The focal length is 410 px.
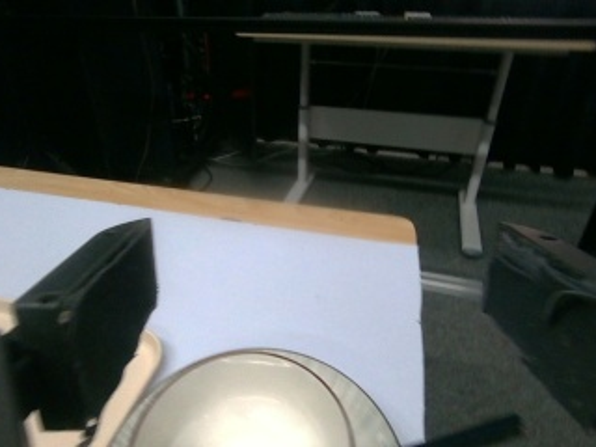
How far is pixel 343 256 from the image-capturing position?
46.7 centimetres

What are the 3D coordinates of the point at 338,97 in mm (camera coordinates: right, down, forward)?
(189, -601, 1944)

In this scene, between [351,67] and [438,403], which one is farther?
[351,67]

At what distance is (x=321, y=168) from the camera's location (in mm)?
2145

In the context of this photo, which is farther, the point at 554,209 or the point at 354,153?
the point at 354,153

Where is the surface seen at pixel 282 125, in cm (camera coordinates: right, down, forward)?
(-9.0, -53.9, 223.2)

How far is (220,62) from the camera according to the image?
6.858ft

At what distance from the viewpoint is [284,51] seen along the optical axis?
2028mm

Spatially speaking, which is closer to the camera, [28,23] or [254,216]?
[254,216]

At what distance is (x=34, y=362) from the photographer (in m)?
0.062

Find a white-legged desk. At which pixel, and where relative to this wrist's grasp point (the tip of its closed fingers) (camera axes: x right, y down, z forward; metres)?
[416, 41], offset (0.319, -0.503, 1.006)

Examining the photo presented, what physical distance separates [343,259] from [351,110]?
4.633 ft

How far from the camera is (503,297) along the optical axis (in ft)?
0.291

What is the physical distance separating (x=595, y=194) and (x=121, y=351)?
2384mm

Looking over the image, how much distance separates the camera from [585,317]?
0.068 meters

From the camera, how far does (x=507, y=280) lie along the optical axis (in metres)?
0.087

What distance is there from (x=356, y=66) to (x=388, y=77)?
0.153 m

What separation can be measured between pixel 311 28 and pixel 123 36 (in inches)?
28.24
